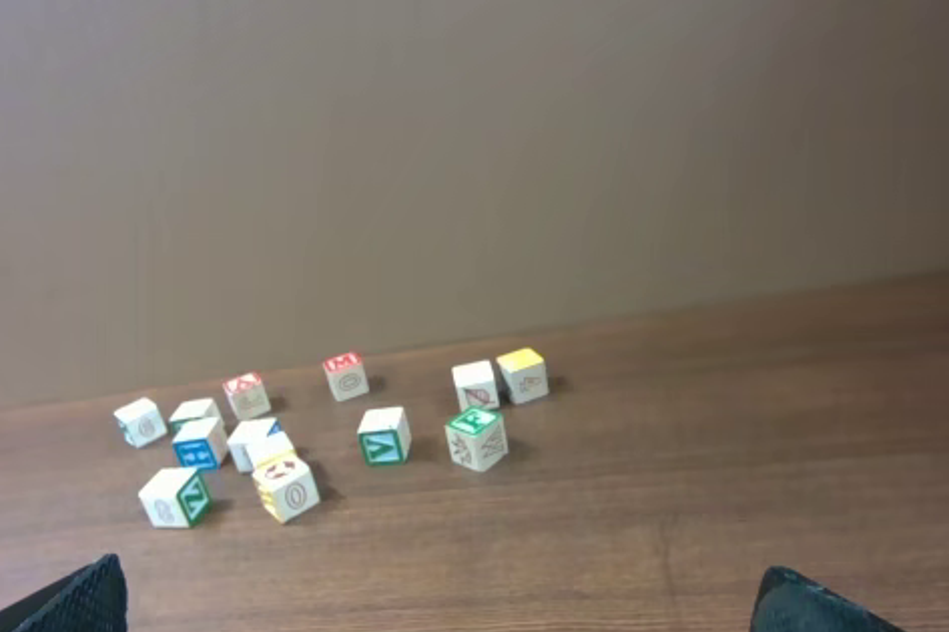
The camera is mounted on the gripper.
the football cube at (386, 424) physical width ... 4 cm
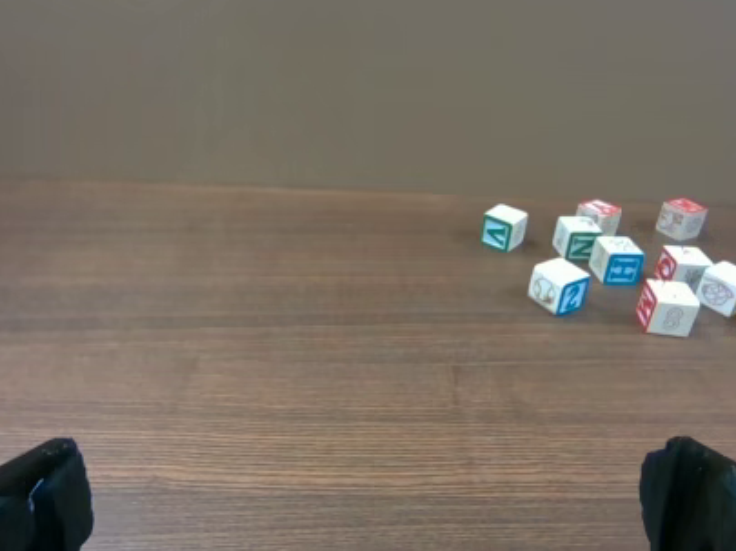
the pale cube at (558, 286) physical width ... 4 cm
